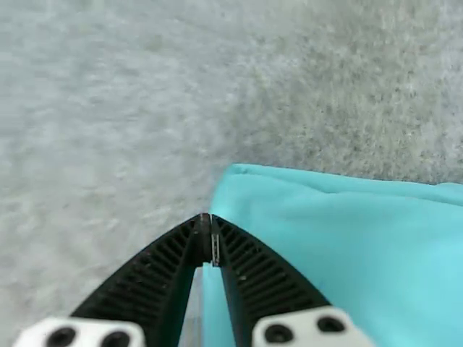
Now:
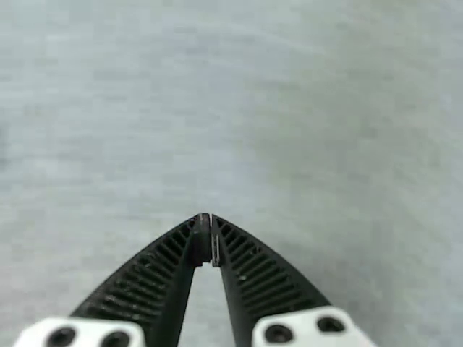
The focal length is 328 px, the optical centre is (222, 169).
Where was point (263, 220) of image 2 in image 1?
[129, 220]
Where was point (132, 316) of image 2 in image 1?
on the gripper
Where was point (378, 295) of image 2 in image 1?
hidden
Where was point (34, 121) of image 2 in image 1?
out of view
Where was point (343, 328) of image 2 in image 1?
on the gripper
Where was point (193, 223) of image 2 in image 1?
on the gripper
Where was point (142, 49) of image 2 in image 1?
out of view
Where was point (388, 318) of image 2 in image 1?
hidden
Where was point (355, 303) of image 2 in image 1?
hidden
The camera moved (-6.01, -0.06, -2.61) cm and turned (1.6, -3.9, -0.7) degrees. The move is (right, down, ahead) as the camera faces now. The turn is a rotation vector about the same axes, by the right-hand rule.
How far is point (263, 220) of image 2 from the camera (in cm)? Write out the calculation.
Same point in image 1: (129, 220)
Lens distortion: small
Corrected for the turn = (129, 220) rotated by (-1.6, 3.9, 0.7) degrees = (152, 227)
Shift in x = 152 - 263 = -111 px
Pixels from centre = 152 - 222 = -70 px
Depth = (focal length · move right - pixels from centre · move ahead) / shift = (328 · (-6.01) - (-70) · (-2.61)) / (-111) = (-1971.28 - 182.7) / (-111) = -2153.98 / (-111) = 19.4 cm
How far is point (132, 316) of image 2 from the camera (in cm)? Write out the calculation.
Same point in image 1: it moves with the camera, so can't triangulate
Depth by eye ≈ 7.9 cm
